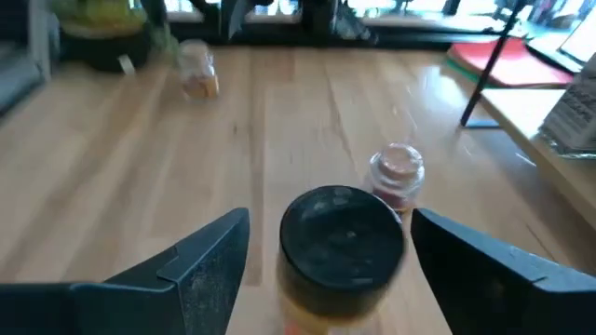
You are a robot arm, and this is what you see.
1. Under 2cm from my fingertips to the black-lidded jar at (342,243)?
Yes.
